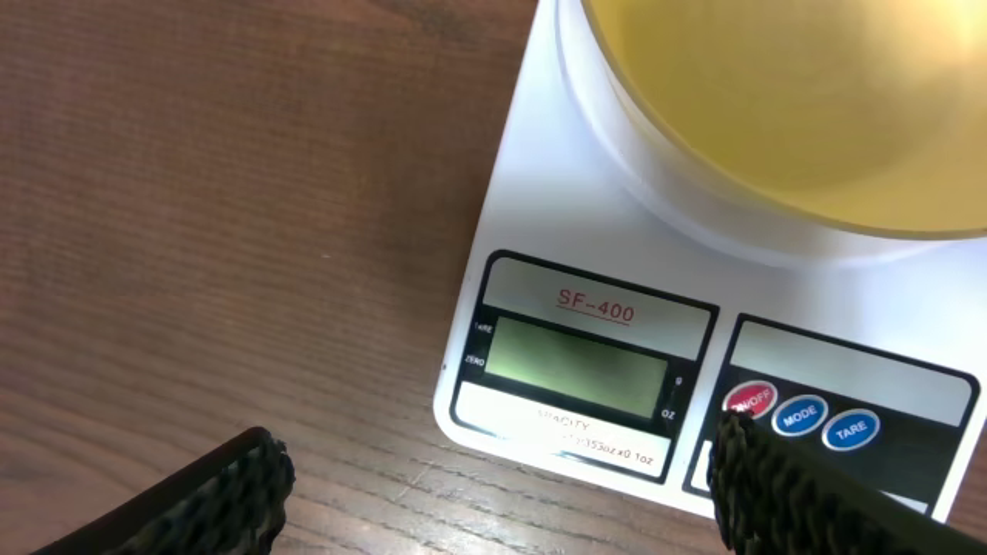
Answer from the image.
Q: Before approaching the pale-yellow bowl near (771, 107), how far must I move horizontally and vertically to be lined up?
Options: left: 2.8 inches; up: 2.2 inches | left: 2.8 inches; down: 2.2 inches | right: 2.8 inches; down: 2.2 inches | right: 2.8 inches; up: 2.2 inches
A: right: 2.8 inches; up: 2.2 inches
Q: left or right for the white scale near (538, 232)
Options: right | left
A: right
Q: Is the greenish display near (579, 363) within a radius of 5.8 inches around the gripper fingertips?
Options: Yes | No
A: Yes
